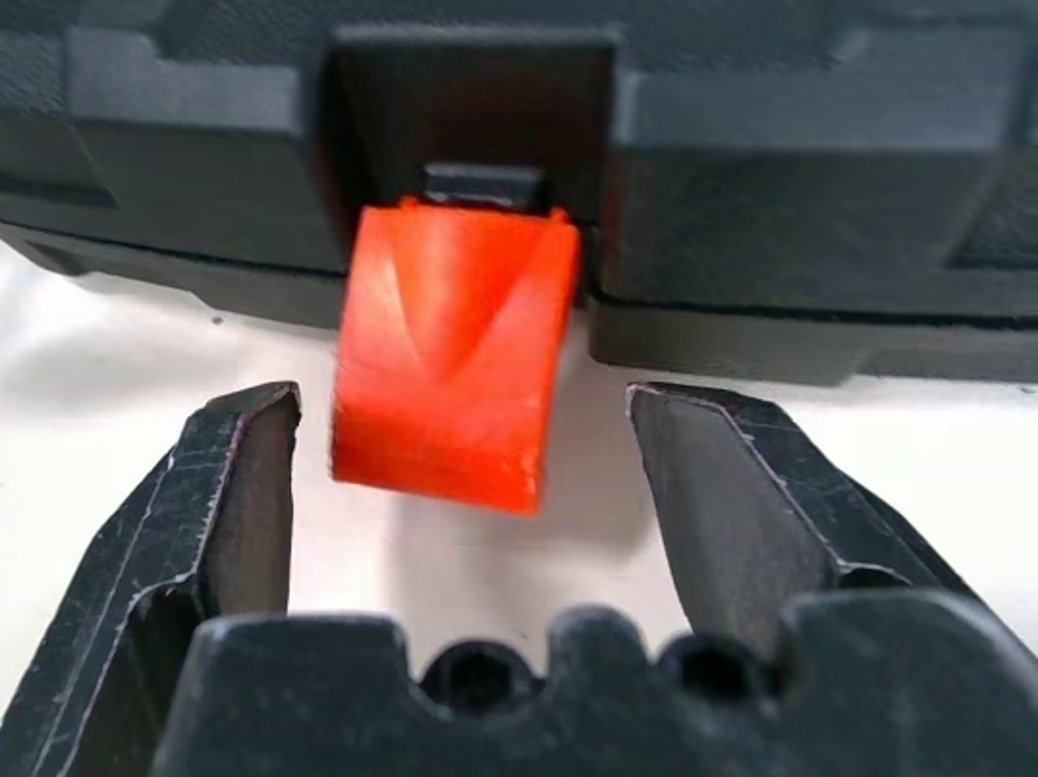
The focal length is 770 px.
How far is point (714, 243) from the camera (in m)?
0.090
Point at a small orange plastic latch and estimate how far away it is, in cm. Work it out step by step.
Position in the image: (458, 299)
Edge pixels: (427, 493), (474, 210)
Size in the image = √((474 - 427)² + (493 - 210)²) = 287 px
Real size ≈ 3.6 cm
Depth = focal length · real size / size in the image = 770 · 3.6 / 287 = 9.7 cm
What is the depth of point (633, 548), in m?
0.117
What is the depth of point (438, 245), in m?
0.097
